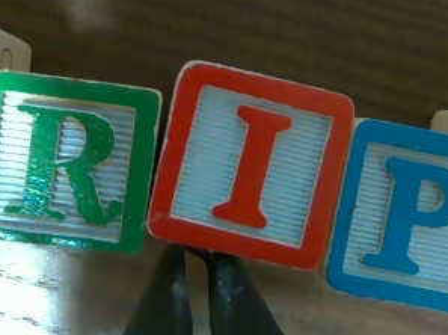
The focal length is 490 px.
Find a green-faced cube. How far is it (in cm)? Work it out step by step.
Pixel: (65, 132)
Endpoints: (50, 242), (71, 78)
Span in pixels = √((71 − 50)² + (242 − 78)²) = 165 px
Real span ≈ 2.7 cm
Depth = focal length × real span ÷ span in pixels = 490 × 2.7 ÷ 165 = 8.0 cm
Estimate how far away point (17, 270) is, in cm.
10.9
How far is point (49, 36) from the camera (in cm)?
11.0
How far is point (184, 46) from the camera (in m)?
0.11
